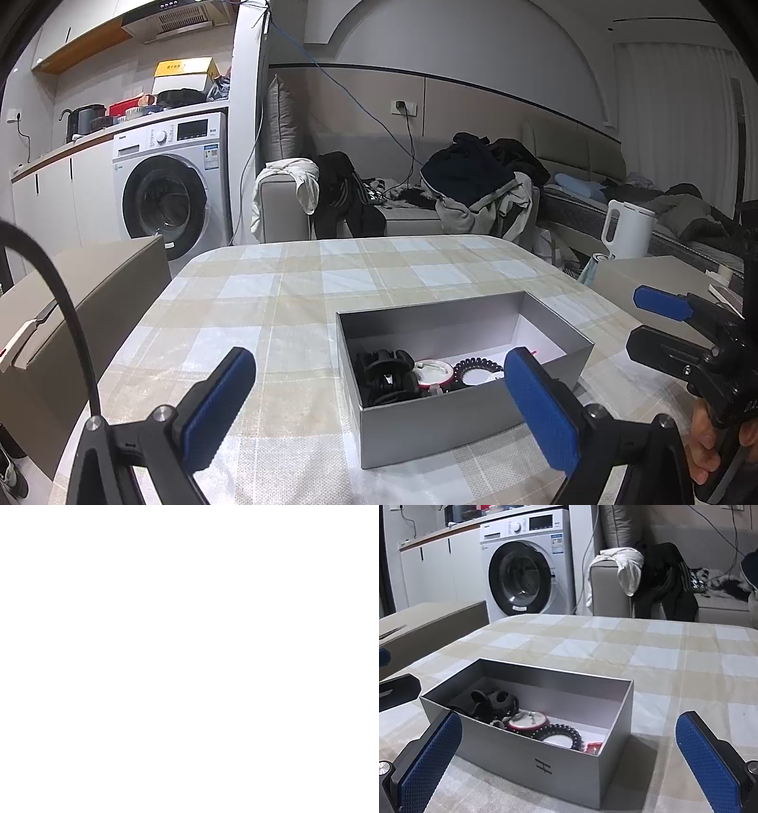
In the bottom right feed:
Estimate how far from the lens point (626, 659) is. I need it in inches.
roughly 15.9 in

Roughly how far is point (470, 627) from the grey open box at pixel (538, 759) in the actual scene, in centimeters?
roughly 58.8 cm

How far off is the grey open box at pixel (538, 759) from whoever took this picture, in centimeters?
roughly 17.1 cm

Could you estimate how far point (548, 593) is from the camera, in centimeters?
roughly 137.4 cm

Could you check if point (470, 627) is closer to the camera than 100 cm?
yep

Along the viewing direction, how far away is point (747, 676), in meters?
roughly 0.308 m

